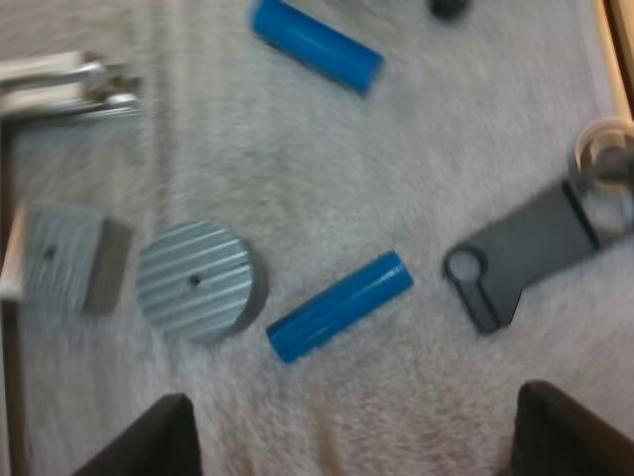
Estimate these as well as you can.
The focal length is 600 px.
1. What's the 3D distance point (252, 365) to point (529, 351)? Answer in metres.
roughly 0.119 m
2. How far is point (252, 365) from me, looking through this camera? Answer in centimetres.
It's 26.8 cm away.
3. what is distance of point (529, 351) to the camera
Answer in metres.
Roughly 0.253 m from the viewpoint.
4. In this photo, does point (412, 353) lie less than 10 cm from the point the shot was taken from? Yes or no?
no
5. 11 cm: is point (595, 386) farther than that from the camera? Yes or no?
yes
